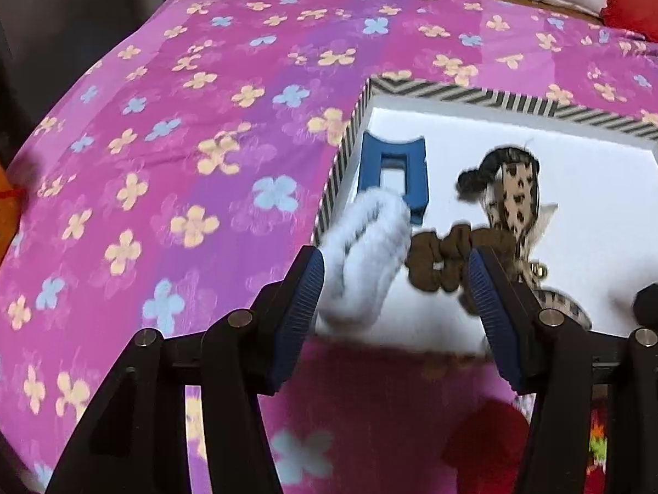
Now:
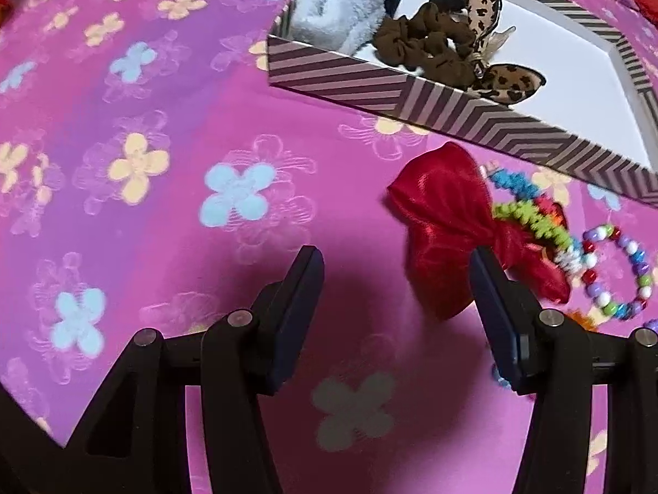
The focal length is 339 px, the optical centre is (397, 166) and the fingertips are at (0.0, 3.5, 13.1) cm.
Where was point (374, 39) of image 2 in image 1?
[405, 262]
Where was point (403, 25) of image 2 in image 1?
[434, 246]
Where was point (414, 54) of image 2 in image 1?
[451, 275]
